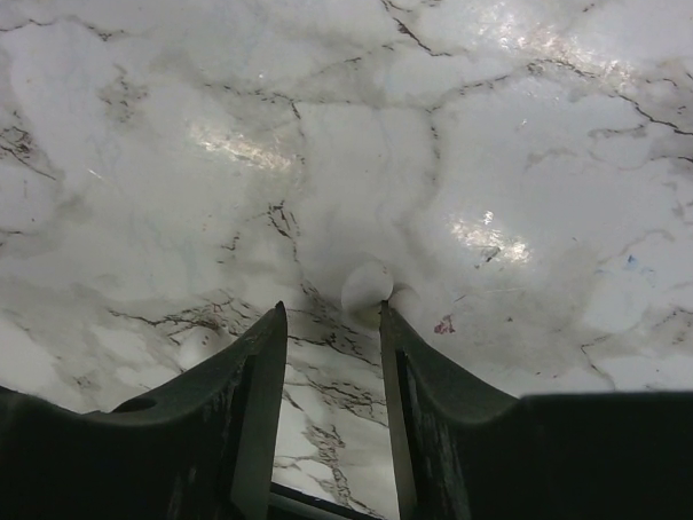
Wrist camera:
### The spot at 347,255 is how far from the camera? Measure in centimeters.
Roughly 15.4 centimeters

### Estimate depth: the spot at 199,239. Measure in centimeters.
Roughly 15.7 centimeters

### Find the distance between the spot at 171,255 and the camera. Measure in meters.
Roughly 0.160 meters

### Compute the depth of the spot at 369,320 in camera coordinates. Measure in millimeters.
Roughly 164 millimeters

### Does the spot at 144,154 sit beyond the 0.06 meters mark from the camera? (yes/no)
Yes

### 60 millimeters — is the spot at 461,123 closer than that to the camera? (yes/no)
No

